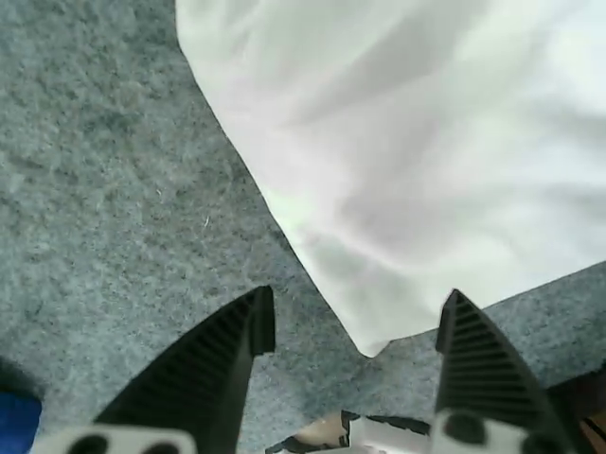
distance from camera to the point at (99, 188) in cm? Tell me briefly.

The camera is 17.0 cm from the point at (99, 188).

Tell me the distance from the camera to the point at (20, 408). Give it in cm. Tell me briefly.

The depth is 21.7 cm.

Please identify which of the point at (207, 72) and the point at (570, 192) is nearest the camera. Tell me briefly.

The point at (207, 72) sits closer.

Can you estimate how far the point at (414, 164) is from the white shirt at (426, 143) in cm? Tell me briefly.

Around 0.9 cm, point to point.

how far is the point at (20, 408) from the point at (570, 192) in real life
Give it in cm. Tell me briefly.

Best guess: 28.0 cm.

